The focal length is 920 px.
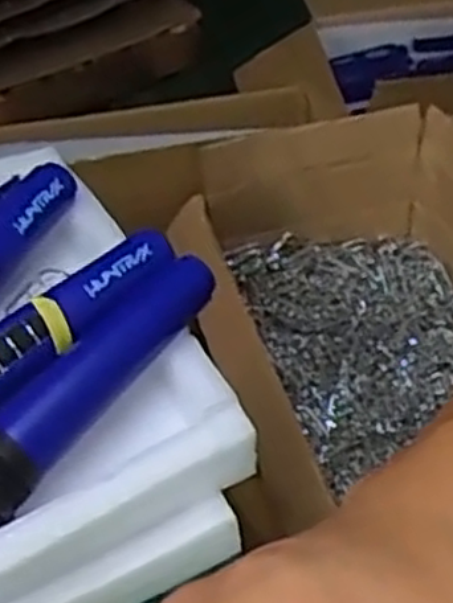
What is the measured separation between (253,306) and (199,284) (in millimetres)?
547

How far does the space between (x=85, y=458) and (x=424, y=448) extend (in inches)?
9.81

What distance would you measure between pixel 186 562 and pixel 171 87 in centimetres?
211.4

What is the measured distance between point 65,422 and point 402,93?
109.0cm

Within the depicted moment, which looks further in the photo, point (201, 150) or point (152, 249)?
point (201, 150)

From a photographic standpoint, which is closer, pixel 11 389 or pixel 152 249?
pixel 11 389

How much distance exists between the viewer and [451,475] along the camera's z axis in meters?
0.25

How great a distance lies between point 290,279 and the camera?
3.590 ft

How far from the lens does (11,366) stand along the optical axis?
0.49 metres

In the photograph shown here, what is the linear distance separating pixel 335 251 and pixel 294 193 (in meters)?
0.10

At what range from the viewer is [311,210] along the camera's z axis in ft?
3.60

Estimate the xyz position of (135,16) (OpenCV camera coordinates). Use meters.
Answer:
(-0.206, -0.662, 2.246)

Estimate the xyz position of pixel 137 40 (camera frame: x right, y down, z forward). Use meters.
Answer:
(-0.206, -0.613, 2.265)

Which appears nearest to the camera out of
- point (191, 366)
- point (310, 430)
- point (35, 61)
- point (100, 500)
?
point (100, 500)

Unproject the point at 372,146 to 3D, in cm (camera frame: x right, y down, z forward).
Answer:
(16.9, -17.6, 106.1)

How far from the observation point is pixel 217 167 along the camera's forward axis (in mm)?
1037

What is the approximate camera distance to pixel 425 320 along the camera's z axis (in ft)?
3.57

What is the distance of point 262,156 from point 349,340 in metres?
0.23

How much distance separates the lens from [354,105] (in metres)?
1.79

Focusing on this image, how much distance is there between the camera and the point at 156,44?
2.31 m

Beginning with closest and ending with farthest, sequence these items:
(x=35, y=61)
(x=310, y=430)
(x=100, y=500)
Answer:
(x=100, y=500)
(x=310, y=430)
(x=35, y=61)

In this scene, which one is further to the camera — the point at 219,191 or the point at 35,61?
the point at 35,61

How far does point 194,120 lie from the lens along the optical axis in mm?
1446
